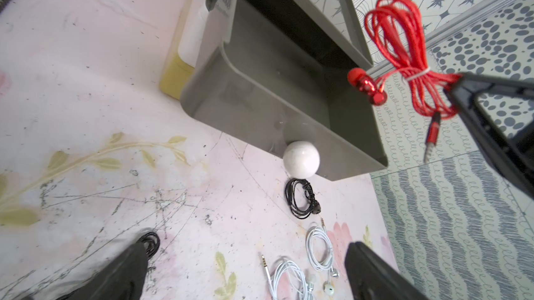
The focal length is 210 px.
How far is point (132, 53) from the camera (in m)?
0.307
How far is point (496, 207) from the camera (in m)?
0.504
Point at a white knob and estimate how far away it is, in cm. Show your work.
Location: (301, 156)
Endpoints: (301, 141), (301, 179)
Span in pixels = 179 − 141 = 38 px
Real span ≈ 2.8 cm
Depth = focal length × real span ÷ span in pixels = 210 × 2.8 ÷ 38 = 15.5 cm
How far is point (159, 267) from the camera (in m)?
0.235
